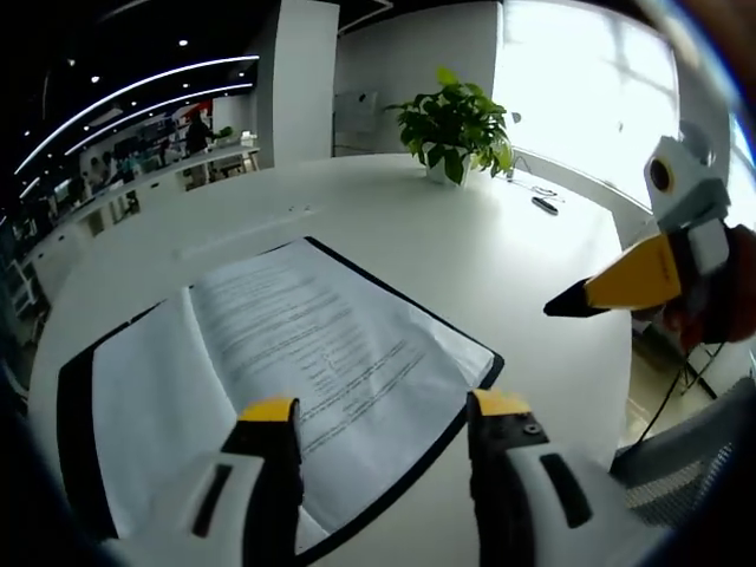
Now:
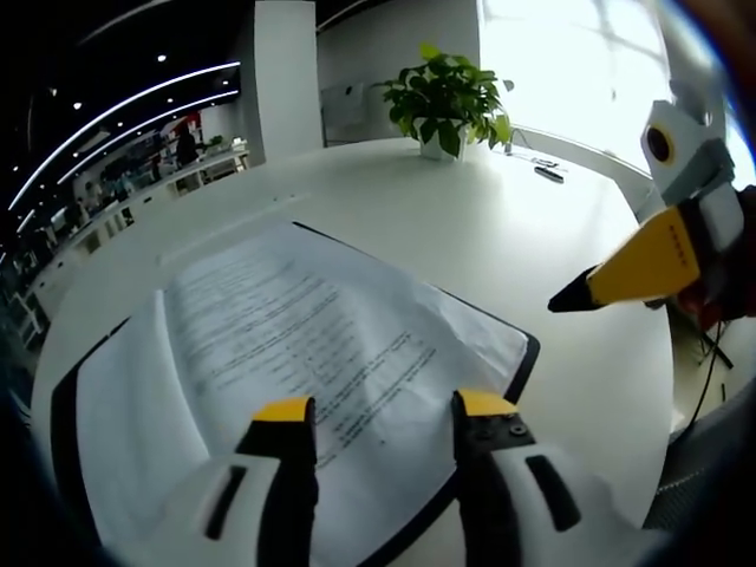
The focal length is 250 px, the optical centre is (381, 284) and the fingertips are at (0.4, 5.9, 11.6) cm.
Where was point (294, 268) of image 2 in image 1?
[312, 282]
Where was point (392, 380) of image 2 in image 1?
[391, 376]
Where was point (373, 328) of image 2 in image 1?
[379, 337]
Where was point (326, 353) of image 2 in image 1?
[342, 353]
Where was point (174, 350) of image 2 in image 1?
[207, 343]
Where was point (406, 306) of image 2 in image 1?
[405, 324]
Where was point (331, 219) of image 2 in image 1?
[341, 234]
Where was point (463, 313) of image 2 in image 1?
[447, 333]
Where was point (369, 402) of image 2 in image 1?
[373, 392]
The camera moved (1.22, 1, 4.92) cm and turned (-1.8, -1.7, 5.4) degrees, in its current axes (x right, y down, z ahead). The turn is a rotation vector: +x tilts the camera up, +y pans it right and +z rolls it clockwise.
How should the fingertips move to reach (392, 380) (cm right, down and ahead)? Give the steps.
In image 1: (391, 376)
Lens distortion: small
Corrected for the turn = (391, 376) rotated by (1.8, 1.7, -5.4) degrees = (406, 366)
Disparity in x = 406 − 392 = 14 px
Pixels from centre = 406 − 381 = 25 px
Depth = (focal length × move right − pixels from centre × move ahead) ÷ disparity = (250 × 1.22 − 25 × 4.92) ÷ 14 = (305 − 123) ÷ 14 = 182 ÷ 14 = 13.0 cm
Right of the camera ≈ 0.6 cm
Down from the camera ≈ 5.3 cm
Offset = (right, down, depth) − fingertips = (0.6, 5.3, 13.0) − (0.4, 5.9, 11.6) = (0.2, -0.6, 1.4) cm
Is that point where the fingertips would close? maybe
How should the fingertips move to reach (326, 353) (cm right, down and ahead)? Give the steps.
In image 1: (342, 353)
Lens distortion: small
Corrected for the turn = (342, 353) rotated by (1.8, 1.7, -5.4) degrees = (356, 347)
Disparity in x = 356 − 326 = 30 px
Pixels from centre = 356 − 381 = -25 px
Depth = (focal length × move right − pixels from centre × move ahead) ÷ disparity = (250 × 1.22 − (-25) × 4.92) ÷ 30 = (305 − (-123)) ÷ 30 = 428 ÷ 30 = 14.3 cm
Right of the camera ≈ -3.3 cm
Down from the camera ≈ 4.2 cm
Offset = (right, down, depth) − fingertips = (-3.3, 4.2, 14.3) − (0.4, 5.9, 11.6) = (-3.7, -1.7, 2.7) cm
Is that point where the fingertips would close? no
